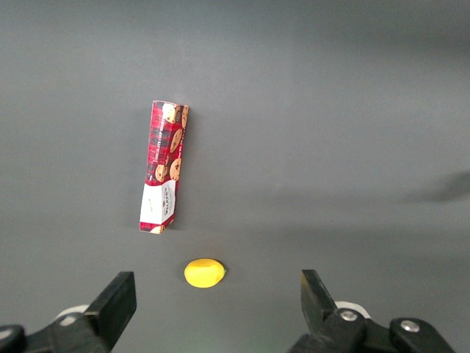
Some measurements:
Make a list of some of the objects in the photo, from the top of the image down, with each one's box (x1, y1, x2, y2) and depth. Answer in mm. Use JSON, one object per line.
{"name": "red cookie box", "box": [140, 101, 189, 234], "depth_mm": 465}
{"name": "yellow lemon", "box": [184, 259, 225, 288], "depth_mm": 571}

